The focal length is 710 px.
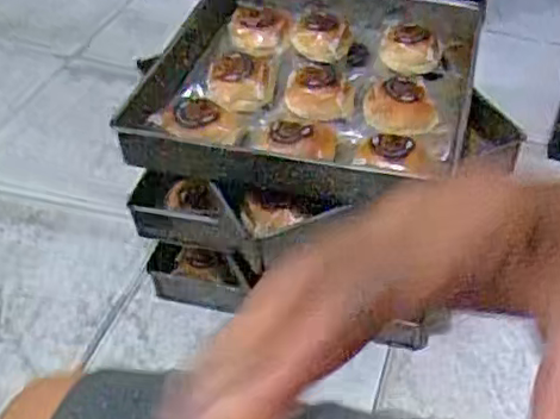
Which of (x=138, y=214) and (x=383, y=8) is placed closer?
(x=138, y=214)

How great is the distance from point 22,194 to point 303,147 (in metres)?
0.72

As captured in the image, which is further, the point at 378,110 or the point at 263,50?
the point at 263,50

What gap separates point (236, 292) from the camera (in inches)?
43.65

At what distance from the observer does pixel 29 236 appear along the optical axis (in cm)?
131.8

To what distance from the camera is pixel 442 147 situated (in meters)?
0.91

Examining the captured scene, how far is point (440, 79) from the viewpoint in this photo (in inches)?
39.10

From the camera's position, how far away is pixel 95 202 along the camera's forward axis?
54.82 inches

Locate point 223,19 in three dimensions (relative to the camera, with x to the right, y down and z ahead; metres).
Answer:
(-0.086, -0.300, 1.148)

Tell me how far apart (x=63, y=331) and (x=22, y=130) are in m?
0.56

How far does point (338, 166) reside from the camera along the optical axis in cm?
84.6

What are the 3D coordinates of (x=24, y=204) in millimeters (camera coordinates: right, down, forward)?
(-448, -10, 1371)

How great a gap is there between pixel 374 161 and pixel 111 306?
1.770 feet

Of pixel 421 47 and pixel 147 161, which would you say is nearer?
pixel 147 161

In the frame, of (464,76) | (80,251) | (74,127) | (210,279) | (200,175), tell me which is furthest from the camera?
(74,127)

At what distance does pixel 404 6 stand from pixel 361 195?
0.39 m

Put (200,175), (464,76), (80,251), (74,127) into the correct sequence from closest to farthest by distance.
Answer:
1. (200,175)
2. (464,76)
3. (80,251)
4. (74,127)

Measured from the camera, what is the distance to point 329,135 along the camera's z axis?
90.3 centimetres

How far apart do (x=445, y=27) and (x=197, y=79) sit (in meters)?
0.38

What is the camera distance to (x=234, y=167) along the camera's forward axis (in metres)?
0.88

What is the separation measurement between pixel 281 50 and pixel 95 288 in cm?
48.5

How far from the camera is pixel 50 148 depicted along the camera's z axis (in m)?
1.56

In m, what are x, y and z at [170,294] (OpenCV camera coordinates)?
(-0.165, 0.132, 1.151)
